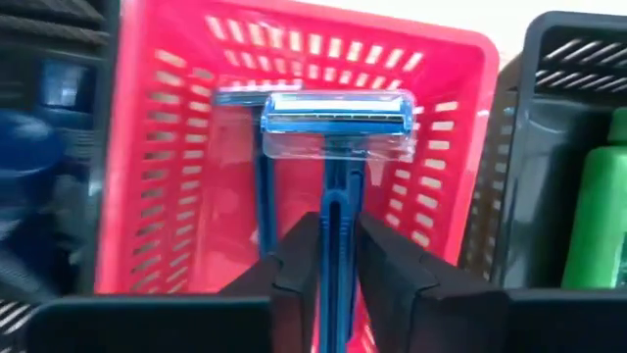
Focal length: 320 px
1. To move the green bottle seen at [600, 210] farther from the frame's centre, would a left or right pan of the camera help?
left
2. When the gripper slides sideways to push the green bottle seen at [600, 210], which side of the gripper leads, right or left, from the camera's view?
right
